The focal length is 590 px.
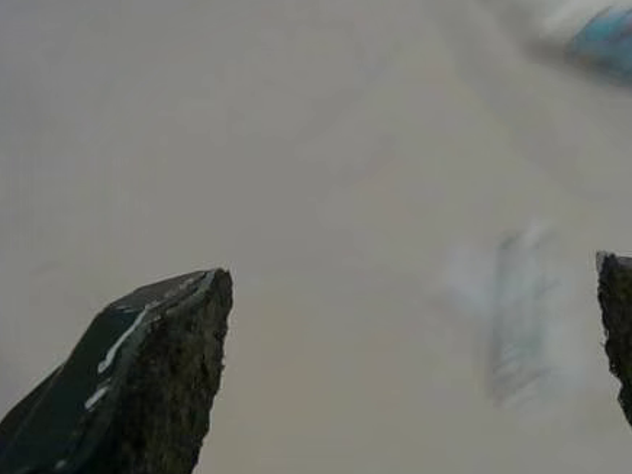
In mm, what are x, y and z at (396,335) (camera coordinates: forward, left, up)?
(425, -58, -71)

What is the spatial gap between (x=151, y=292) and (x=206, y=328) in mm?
11

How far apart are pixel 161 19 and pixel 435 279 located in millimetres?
545

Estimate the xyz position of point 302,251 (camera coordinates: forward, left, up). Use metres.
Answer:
(0.484, 0.011, -0.012)

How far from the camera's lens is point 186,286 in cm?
9.3

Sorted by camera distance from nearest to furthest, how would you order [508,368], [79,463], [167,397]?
[79,463], [167,397], [508,368]

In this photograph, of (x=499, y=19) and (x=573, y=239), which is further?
(x=499, y=19)

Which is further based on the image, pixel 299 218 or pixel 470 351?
pixel 299 218

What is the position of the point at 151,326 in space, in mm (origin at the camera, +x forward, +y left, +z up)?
(75, 20, -11)

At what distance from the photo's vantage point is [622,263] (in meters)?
0.09

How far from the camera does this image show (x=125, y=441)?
6.7 centimetres

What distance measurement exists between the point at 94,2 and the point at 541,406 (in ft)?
2.50

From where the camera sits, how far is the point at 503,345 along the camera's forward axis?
405mm

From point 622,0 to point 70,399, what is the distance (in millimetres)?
609

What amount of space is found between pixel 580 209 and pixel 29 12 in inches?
29.69

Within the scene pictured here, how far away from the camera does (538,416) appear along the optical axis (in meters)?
0.37

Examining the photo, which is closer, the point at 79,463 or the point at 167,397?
the point at 79,463

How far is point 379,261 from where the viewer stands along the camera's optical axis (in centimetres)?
46.8

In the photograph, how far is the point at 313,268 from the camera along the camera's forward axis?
472 mm

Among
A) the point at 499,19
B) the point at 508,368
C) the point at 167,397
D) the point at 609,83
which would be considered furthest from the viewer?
the point at 499,19

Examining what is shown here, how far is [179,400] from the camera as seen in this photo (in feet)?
0.28

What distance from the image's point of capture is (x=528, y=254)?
450mm

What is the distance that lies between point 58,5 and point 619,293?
2.925 ft
